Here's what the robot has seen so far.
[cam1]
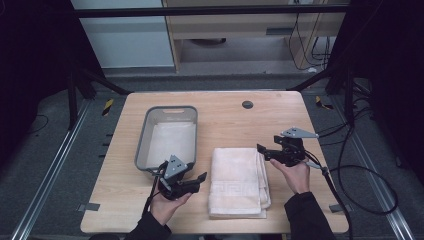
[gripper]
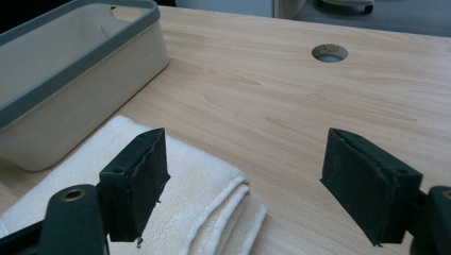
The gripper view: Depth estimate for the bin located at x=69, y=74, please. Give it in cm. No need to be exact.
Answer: about 24 cm
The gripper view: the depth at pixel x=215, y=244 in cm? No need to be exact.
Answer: about 15 cm
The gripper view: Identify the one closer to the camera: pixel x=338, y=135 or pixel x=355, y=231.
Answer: pixel x=338, y=135
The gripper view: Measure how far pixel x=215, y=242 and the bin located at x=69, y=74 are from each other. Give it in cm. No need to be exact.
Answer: about 22 cm
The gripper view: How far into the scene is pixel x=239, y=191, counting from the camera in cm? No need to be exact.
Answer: about 16 cm
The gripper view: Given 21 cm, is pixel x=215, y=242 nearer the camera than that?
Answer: yes
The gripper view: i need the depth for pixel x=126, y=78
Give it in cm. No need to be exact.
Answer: about 31 cm
